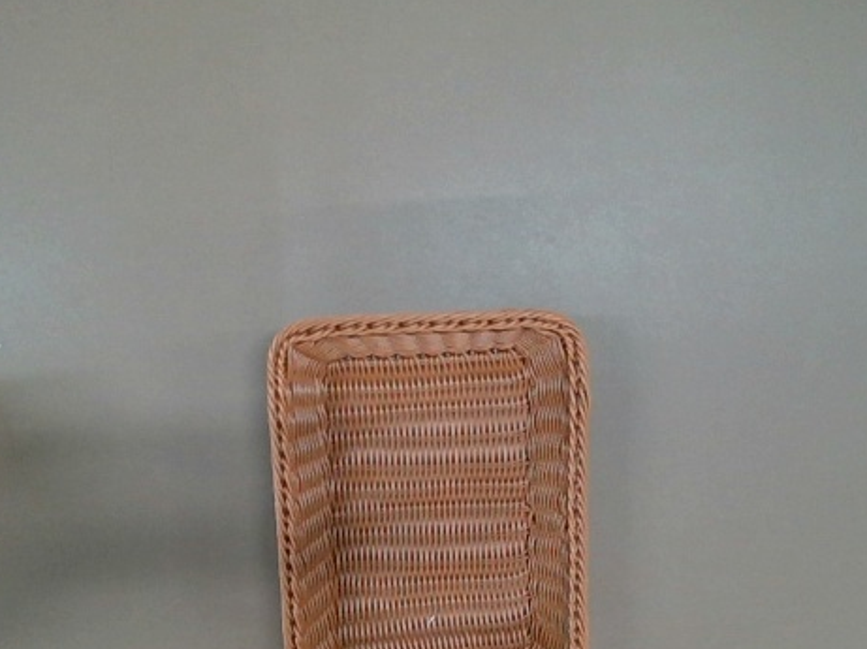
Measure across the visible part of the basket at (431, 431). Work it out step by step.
Physical size ≈ 24.5 cm
Opposite edges: (279, 527), (583, 517)
Apparent size = √((583 - 279)² + (527 - 517)²) = 304 px
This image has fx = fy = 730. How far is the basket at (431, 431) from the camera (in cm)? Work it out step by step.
Depth = focal length · physical size / apparent size = 730 · 24.5 / 304 = 58.8 cm
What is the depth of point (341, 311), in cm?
60.8
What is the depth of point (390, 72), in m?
0.577
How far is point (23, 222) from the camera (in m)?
0.598
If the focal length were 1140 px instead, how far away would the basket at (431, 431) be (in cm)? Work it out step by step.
Depth = focal length · physical size / apparent size = 1140 · 24.5 / 304 = 91.9 cm
